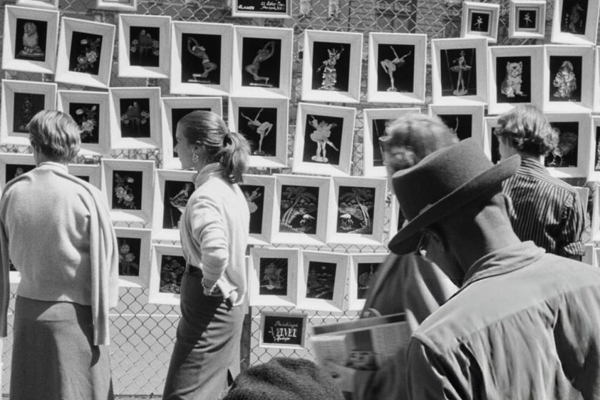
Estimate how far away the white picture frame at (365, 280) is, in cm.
562.9
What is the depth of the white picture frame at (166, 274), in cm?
549.2
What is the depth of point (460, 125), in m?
5.531
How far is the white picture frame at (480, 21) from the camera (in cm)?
555.5
